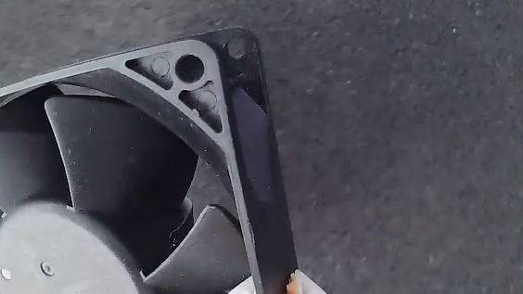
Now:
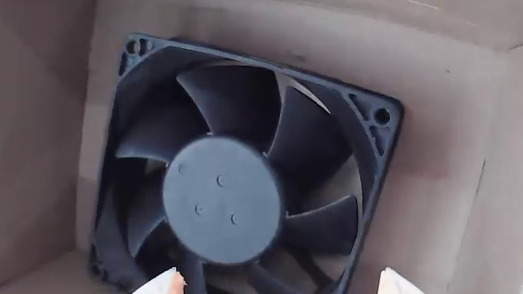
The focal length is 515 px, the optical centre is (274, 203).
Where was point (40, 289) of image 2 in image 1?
out of view
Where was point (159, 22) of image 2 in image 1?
out of view
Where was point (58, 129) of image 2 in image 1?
out of view
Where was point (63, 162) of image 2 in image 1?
out of view
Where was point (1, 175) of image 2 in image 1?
out of view
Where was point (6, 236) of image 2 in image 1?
out of view
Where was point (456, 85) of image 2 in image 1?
out of view
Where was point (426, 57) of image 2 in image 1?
out of view
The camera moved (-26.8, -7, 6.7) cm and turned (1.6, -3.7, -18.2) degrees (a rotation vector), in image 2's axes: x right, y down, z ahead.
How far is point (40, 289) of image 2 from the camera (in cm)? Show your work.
Match in image 1: out of view, so can't triangulate
Estimated depth ~ 17.9 cm
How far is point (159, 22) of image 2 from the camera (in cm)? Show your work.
Match in image 1: out of view, so can't triangulate
Estimated depth ~ 18.5 cm
